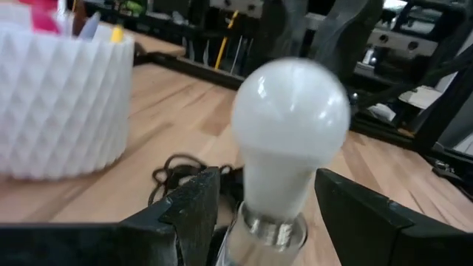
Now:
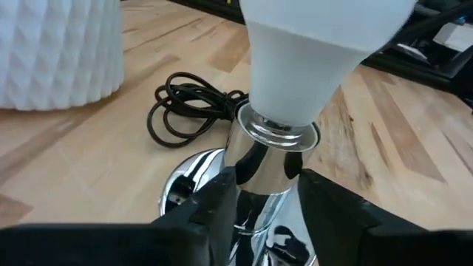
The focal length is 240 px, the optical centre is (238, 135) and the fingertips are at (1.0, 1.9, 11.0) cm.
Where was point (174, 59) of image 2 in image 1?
[168, 125]
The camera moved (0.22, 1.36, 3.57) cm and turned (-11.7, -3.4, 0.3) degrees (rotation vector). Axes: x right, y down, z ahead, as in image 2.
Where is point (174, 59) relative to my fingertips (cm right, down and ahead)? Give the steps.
Match in image 1: (168, 125)
Lens distortion: small
Corrected for the turn = (168, 125) rotated by (11.7, 3.4, -0.3) degrees = (181, 76)
Disparity in y = 76 - 59 = 17 px
Pixels from centre = 76 - 135 = -59 px
Depth = (focal length * move down - pixels from centre * move ahead) / disparity = (240 * 1.36 - (-59) * 3.57) / 17 = (326.4 - (-210.63)) / 17 = 537.03 / 17 = 31.6 cm
Right of the camera ≈ -8.6 cm
Down from the camera ≈ -10.1 cm
Offset = (right, down, depth) - fingertips = (-8.6, -10.1, 31.6) - (1.0, 1.9, 11.0) = (-9.6, -12.0, 20.6) cm
Is that point where the fingertips would close? no
